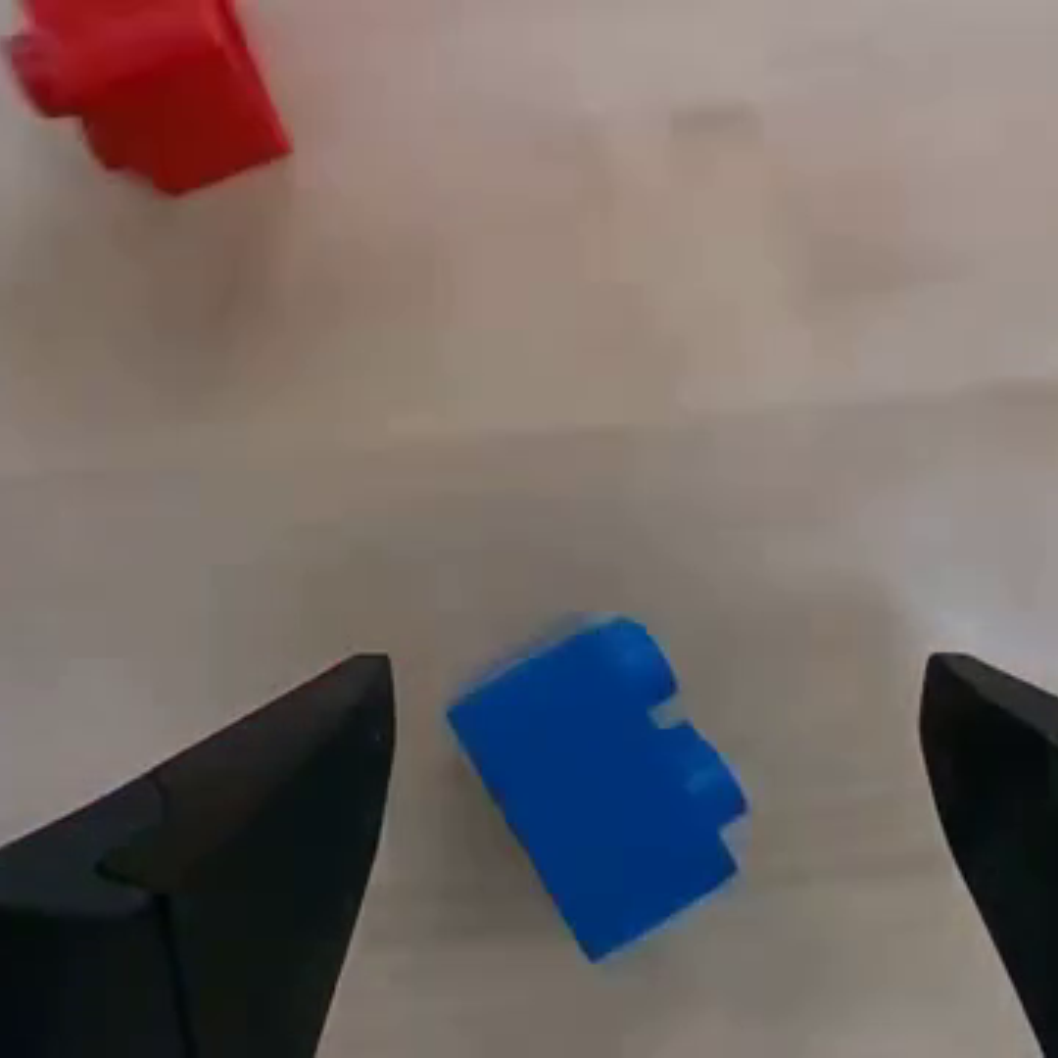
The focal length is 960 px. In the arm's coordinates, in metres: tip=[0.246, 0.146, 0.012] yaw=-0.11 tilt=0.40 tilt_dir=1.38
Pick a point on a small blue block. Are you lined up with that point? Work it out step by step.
Small blue block: pixel (612, 789)
Where the gripper would land: (664, 698)
Offset right in the image ≈ -0.007 m
Offset up in the image ≈ -0.011 m
Image right, in the arm's axes = (cos(yaw), sin(yaw)) = (cos(-0.11), sin(-0.11)) = (0.994, -0.110)
Image up, in the arm's axes = (-sin(yaw), cos(yaw)) = (0.110, 0.994)
Move = offset right × image right + offset up × image up = -0.007 × (0.994, -0.110) + (-0.011) × (0.110, 0.994) = (-0.008, -0.010) m
Target = tip + move = (0.246, 0.146) + (-0.008, -0.010) = (0.238, 0.136) m
Distance to move = √((-0.008)² + (-0.010)²) = 0.013 m
Lined up (within 0.02 m)? 0.013 < 0.02, so yes
